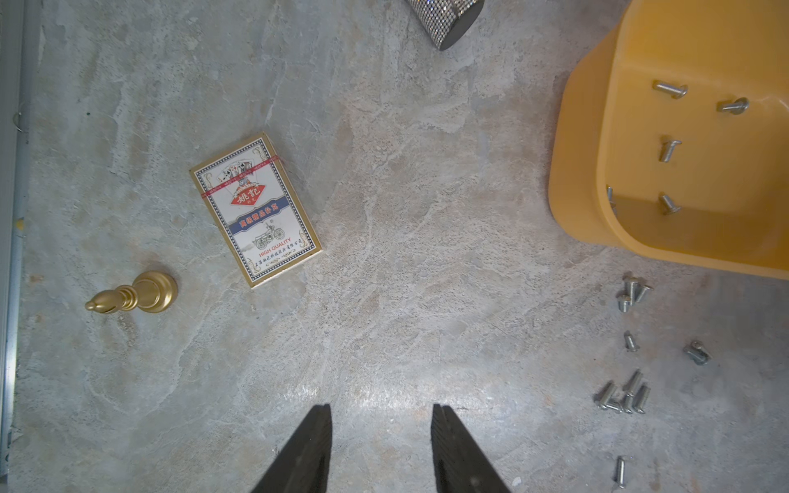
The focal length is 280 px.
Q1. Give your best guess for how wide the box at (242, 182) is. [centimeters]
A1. 5.6cm

